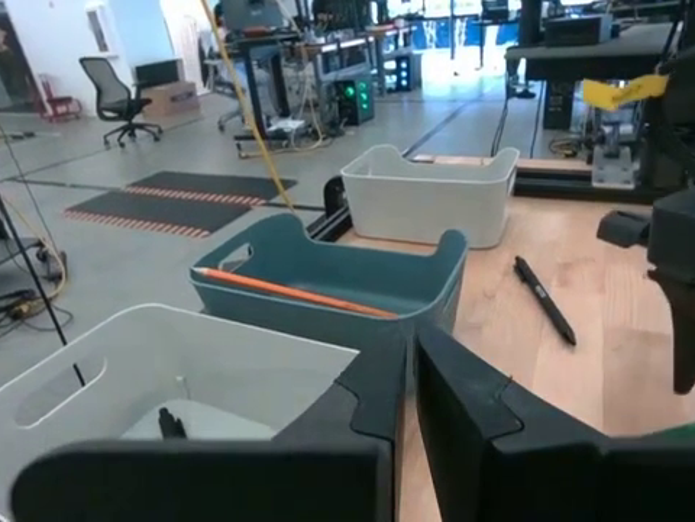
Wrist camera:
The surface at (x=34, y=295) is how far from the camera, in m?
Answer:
Approximately 2.32 meters
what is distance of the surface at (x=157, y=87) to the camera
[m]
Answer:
Approximately 5.78 meters
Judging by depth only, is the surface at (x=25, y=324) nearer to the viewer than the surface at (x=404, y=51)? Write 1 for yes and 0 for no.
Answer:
1
